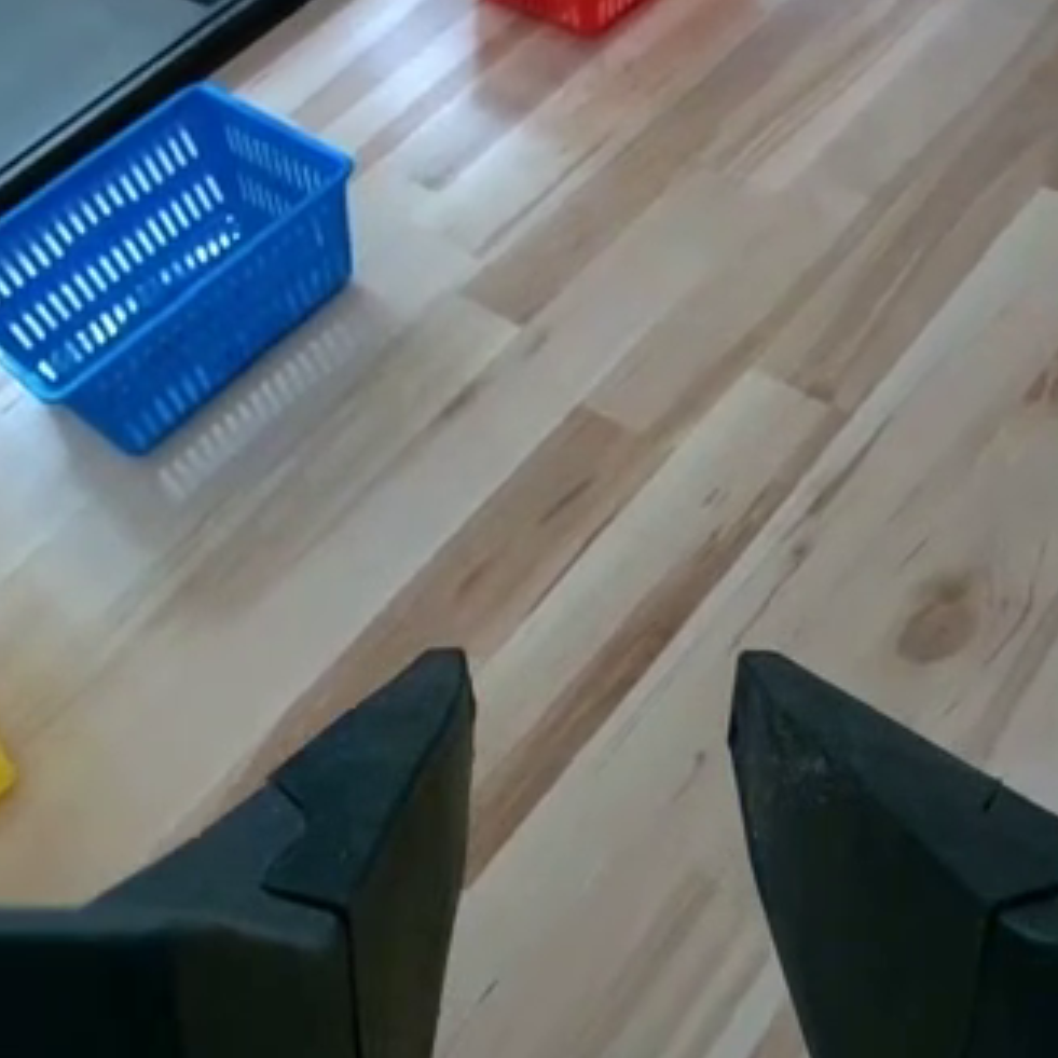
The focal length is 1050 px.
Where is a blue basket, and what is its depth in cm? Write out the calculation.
Position in the image: (169, 257)
Endpoints: (19, 376), (307, 136)
Apparent size = √((307 − 19)² + (376 − 136)²) = 375 px
True size ≈ 16.6 cm
Distance from the camera = focal length × true size / apparent size = 1050 × 16.6 / 375 = 46.5 cm
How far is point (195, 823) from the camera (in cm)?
33.4
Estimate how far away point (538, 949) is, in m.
0.295
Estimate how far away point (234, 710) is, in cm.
35.5
